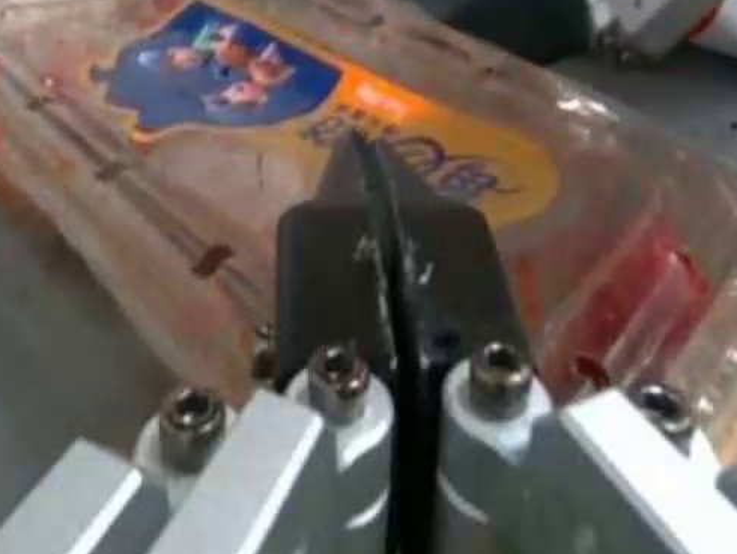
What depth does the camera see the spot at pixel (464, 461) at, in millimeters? 89 mm from the camera.
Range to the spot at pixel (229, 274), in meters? Roughly 0.154 m.
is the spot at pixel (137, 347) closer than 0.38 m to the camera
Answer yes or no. yes
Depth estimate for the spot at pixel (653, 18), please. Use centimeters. I'd estimate 19.3 cm.
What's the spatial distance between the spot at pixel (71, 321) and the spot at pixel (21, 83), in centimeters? ~6.6 cm
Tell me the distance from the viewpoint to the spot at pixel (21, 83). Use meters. 0.200 m from the camera.
